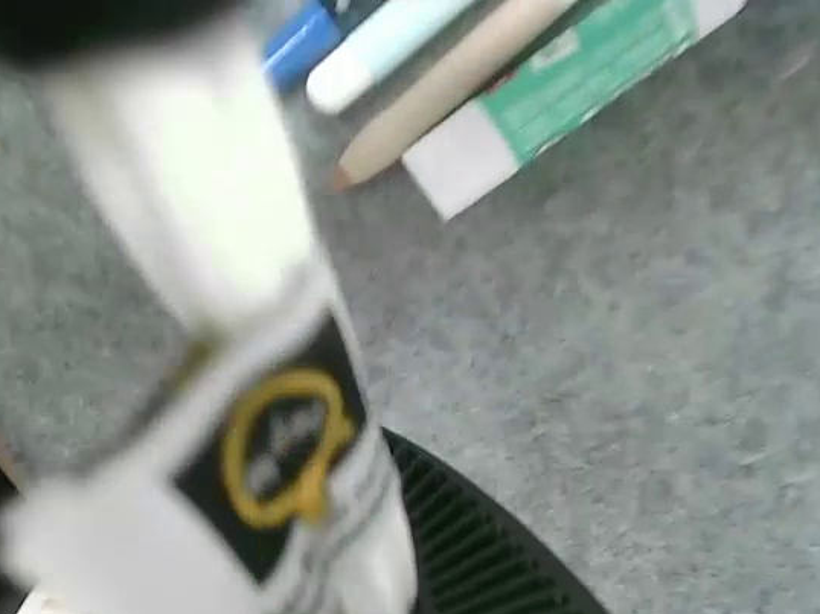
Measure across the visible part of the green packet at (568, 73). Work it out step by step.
True size ~ 1.9 cm
Endpoints: (546, 43), (595, 111)
Apparent size = sqrt((595 - 546)**2 + (111 - 43)**2) = 84 px
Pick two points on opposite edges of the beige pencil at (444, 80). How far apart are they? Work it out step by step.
True size ~ 1.0 cm
Endpoints: (433, 67), (462, 100)
Apparent size = sqrt((462 - 433)**2 + (100 - 67)**2) = 44 px
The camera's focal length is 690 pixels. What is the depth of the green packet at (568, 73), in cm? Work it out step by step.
Depth = focal length * true size / apparent size = 690 * 1.9 / 84 = 15.6 cm
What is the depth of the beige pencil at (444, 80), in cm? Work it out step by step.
Depth = focal length * true size / apparent size = 690 * 1.0 / 44 = 15.7 cm
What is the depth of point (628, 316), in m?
0.19
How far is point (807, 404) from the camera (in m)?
0.20
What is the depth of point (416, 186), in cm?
17.5
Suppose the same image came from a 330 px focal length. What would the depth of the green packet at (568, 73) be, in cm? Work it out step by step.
Depth = focal length * true size / apparent size = 330 * 1.9 / 84 = 7.5 cm
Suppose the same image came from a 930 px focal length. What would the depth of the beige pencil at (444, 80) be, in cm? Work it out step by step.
Depth = focal length * true size / apparent size = 930 * 1.0 / 44 = 21.1 cm
